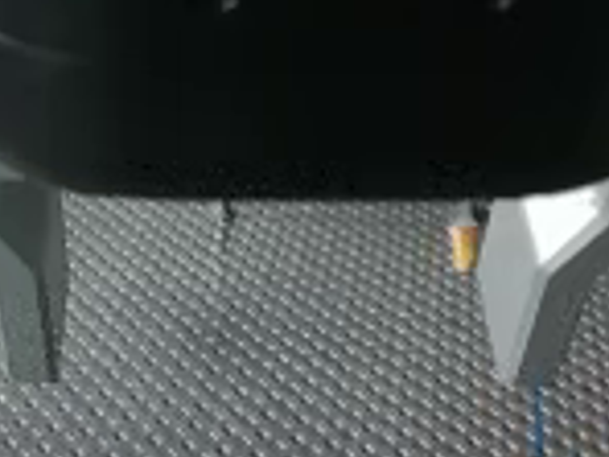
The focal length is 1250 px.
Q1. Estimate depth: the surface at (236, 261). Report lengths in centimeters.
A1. It's roughly 89.5 cm from the lens.

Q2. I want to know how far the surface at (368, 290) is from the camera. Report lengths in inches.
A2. The depth is 34.3 in.

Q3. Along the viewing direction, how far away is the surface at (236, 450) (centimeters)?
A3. It's about 70.2 cm away.

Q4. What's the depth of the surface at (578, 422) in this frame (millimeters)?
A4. It's roughly 752 mm from the lens.

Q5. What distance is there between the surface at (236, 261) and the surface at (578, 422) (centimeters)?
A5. ~26.9 cm

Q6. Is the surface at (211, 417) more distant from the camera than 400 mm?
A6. Yes.

